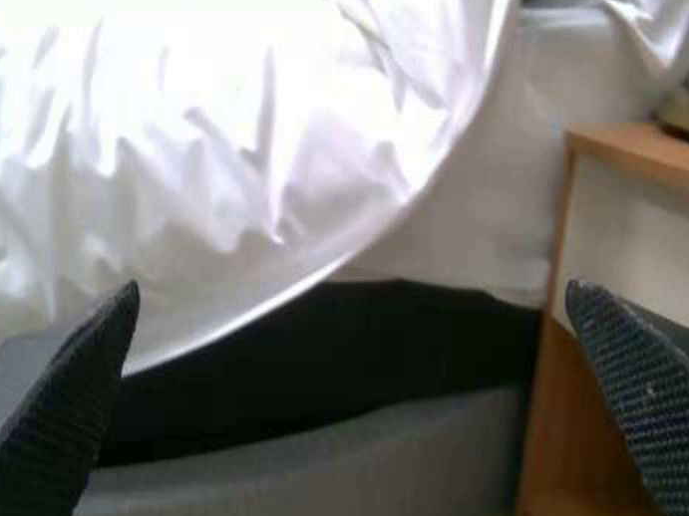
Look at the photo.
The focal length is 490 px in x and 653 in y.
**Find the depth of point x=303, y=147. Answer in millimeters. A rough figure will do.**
393

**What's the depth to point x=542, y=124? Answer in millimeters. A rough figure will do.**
518

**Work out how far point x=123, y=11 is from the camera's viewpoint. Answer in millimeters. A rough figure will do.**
393

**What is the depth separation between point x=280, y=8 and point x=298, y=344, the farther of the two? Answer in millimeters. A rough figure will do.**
109

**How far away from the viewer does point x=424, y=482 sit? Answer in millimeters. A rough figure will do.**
667

